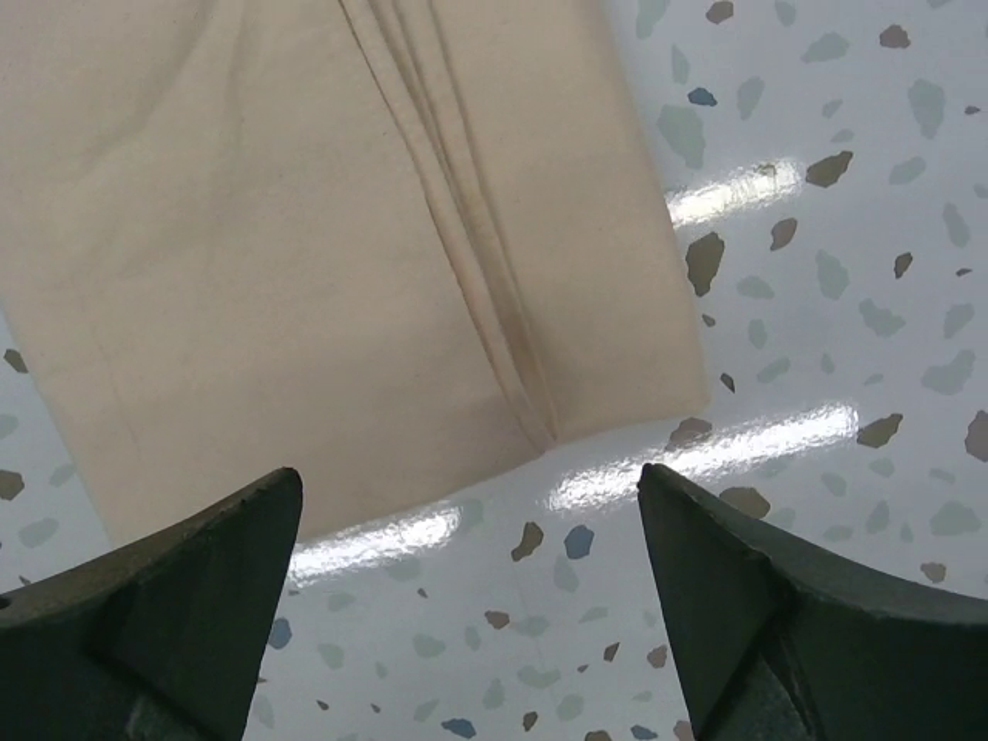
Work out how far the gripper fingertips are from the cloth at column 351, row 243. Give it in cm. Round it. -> That's about 11 cm.
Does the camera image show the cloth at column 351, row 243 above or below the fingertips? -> In the camera image, the cloth at column 351, row 243 is above the fingertips.
